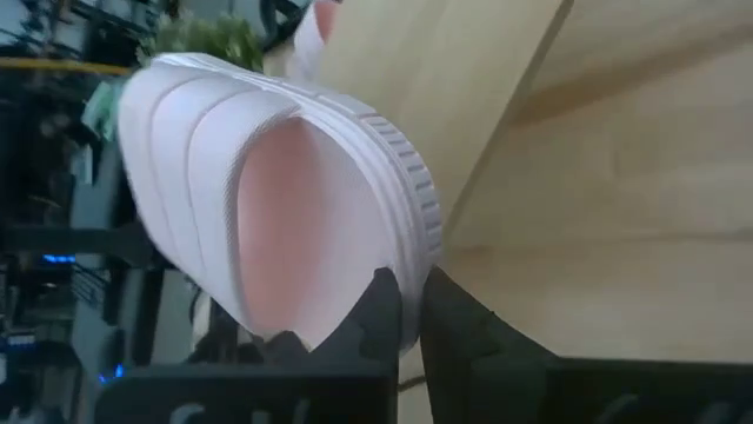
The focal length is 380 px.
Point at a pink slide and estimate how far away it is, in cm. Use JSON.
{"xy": [280, 180], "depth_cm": 13.1}
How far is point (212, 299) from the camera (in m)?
0.720
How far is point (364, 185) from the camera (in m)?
0.107
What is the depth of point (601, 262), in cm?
30.2
